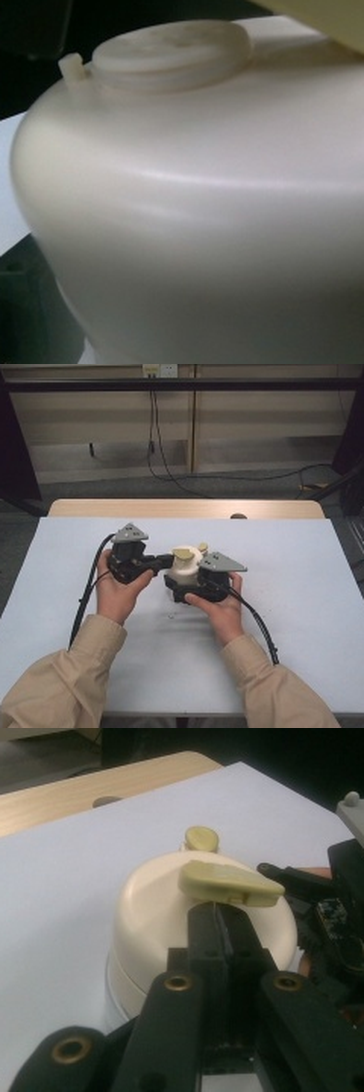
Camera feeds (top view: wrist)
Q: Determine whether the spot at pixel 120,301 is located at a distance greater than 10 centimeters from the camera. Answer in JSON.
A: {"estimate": false}
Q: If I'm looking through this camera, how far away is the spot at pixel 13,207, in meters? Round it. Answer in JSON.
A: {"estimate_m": 0.26}
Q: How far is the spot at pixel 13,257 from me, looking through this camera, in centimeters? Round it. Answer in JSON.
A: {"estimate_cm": 8}
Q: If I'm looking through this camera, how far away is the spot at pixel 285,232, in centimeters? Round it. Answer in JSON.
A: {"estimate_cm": 4}
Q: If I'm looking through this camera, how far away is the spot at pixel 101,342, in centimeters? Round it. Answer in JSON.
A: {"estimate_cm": 7}
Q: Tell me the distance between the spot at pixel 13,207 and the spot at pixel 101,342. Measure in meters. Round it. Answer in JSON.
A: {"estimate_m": 0.21}
